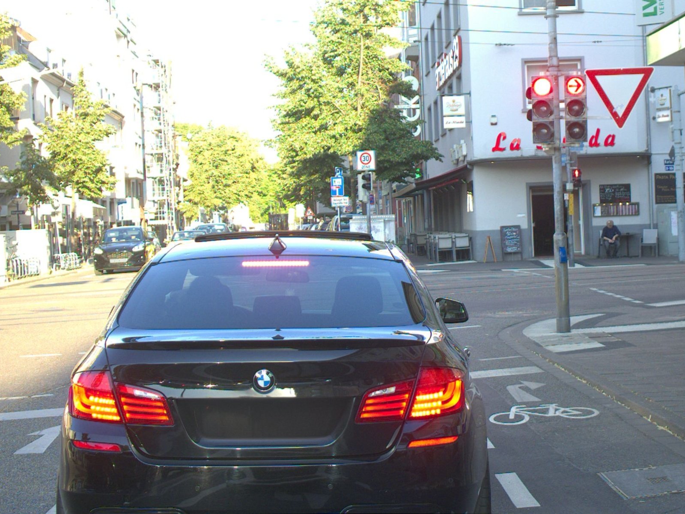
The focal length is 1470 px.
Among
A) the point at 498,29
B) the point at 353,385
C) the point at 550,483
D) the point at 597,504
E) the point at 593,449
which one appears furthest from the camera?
the point at 498,29

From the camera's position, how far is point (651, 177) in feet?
153

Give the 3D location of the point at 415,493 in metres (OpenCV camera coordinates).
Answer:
(0.28, 0.90, 5.59)

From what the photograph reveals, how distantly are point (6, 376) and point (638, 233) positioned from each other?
3407 centimetres

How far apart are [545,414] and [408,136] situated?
39.1 meters

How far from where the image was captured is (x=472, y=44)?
4887cm

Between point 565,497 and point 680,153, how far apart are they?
1593 inches

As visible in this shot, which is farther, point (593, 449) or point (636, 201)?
point (636, 201)

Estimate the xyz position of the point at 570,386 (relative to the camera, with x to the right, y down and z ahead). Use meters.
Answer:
(1.98, 1.12, 12.75)

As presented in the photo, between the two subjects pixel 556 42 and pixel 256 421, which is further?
pixel 556 42

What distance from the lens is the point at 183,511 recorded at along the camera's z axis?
5.48 metres

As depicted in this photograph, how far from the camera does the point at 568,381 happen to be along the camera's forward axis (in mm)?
13146

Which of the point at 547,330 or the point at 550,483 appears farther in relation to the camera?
the point at 547,330

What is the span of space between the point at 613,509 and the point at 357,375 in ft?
8.92

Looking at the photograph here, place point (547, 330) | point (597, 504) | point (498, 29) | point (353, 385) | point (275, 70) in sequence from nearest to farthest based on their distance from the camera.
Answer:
point (353, 385) → point (597, 504) → point (547, 330) → point (498, 29) → point (275, 70)

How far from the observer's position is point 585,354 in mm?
15455

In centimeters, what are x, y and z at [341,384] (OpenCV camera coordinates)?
(0, 49, 564)

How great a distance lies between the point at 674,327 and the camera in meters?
17.8

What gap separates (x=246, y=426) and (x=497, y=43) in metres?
41.9

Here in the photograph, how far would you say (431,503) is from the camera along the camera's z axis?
18.4 ft

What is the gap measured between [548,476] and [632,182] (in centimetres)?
3901

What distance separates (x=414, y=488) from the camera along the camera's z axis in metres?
5.57

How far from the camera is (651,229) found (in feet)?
153
